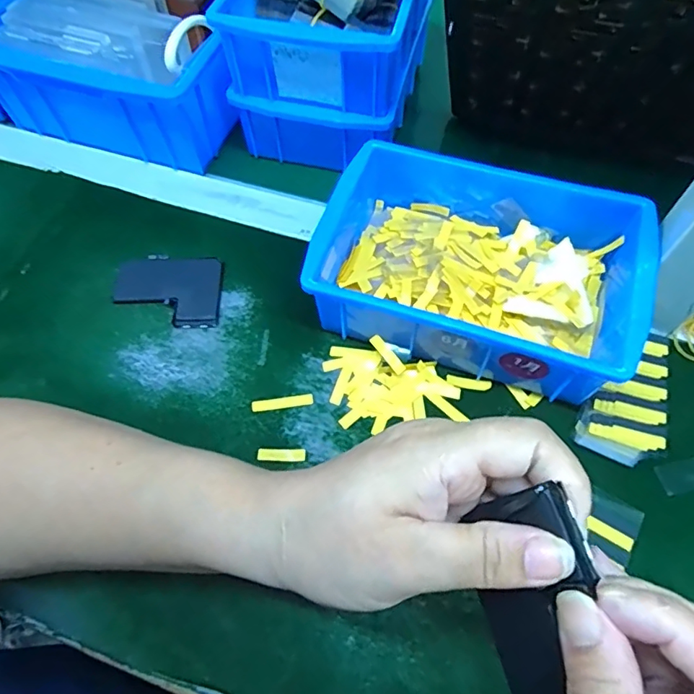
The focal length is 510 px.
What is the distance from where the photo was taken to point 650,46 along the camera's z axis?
29.3 cm

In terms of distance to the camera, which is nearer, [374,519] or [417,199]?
[374,519]

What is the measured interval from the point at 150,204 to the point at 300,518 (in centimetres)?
33.5

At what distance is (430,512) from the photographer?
0.171 meters

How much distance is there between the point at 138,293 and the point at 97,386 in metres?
0.075

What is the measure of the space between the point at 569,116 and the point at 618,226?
0.447ft

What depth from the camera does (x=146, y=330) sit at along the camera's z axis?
0.369 m

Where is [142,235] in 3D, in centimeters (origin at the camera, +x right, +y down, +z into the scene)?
(-16.1, -8.8, 40.6)

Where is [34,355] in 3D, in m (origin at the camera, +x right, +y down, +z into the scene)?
(-0.220, 0.006, 0.362)

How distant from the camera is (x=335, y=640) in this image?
10.79 inches

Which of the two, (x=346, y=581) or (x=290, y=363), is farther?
(x=290, y=363)

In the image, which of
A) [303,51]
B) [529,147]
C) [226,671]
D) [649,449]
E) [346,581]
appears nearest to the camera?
[346,581]

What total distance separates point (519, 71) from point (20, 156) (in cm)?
42.7

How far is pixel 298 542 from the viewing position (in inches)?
6.74

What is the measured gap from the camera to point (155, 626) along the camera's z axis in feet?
0.904

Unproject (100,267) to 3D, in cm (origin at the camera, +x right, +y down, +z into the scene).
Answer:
(-19.0, -6.1, 39.6)

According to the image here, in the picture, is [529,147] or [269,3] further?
[529,147]

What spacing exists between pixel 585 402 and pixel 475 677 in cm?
17.2

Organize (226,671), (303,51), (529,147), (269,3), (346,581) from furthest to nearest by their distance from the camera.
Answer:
1. (529,147)
2. (269,3)
3. (303,51)
4. (226,671)
5. (346,581)

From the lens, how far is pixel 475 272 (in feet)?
1.151

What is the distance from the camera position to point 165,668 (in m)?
0.267

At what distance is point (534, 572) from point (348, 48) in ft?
1.070

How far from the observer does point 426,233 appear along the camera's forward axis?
0.372 metres
